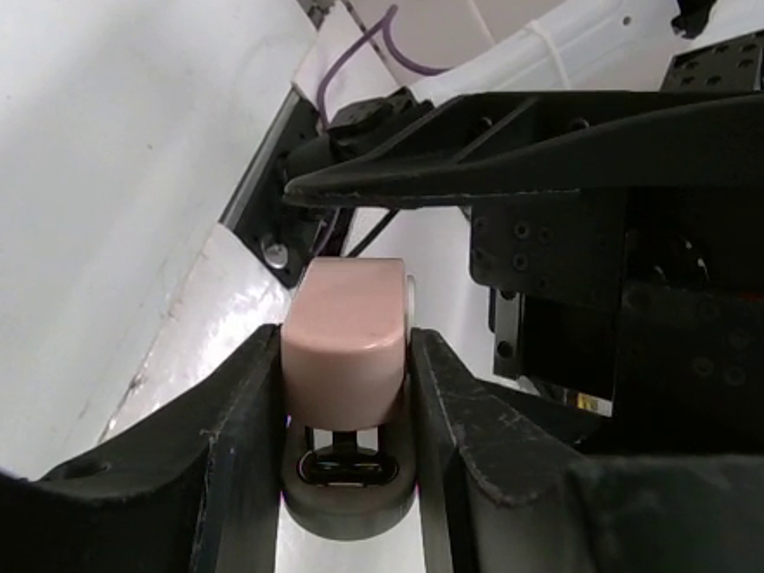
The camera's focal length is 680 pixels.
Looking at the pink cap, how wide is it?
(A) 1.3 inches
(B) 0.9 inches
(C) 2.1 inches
B

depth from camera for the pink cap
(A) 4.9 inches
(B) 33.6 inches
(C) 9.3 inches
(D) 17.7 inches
A

